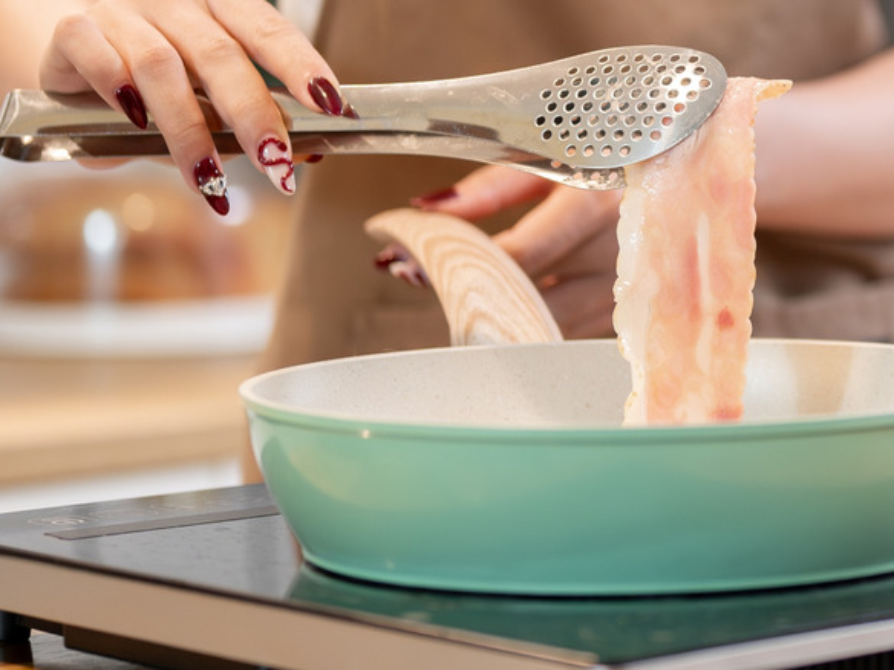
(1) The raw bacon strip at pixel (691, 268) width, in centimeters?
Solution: 4.9cm
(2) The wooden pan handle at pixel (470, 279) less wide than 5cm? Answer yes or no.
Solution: yes
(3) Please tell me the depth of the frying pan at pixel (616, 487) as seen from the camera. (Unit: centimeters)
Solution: 70.5cm
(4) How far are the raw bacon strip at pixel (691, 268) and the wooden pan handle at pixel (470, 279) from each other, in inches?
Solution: 5.3in
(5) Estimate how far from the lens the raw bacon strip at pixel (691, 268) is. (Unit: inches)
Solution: 33.4in
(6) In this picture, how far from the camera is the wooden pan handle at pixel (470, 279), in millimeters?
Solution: 951mm
